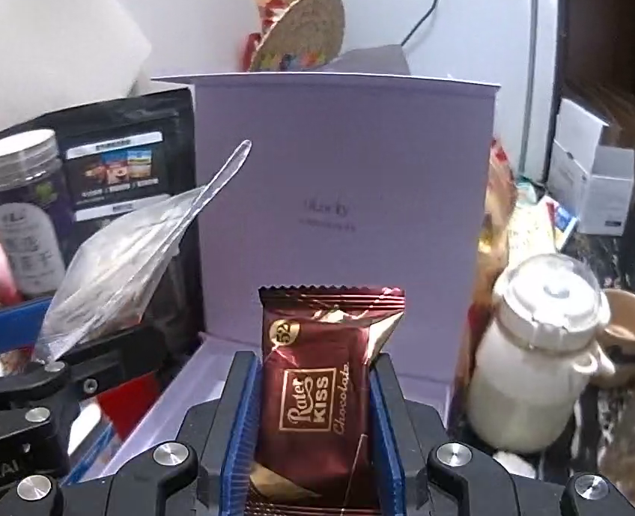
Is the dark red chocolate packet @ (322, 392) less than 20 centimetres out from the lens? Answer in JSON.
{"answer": true}

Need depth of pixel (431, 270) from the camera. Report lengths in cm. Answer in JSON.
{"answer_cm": 32.6}

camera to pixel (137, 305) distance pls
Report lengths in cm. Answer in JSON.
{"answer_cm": 15.7}

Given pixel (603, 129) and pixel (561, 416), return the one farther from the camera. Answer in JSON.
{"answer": "pixel (603, 129)"}

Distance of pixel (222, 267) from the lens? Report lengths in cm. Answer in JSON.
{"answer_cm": 38.4}

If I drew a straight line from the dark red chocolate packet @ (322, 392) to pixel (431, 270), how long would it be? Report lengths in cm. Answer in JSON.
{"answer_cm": 23.3}

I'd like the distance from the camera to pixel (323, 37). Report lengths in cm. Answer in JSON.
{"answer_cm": 64.9}

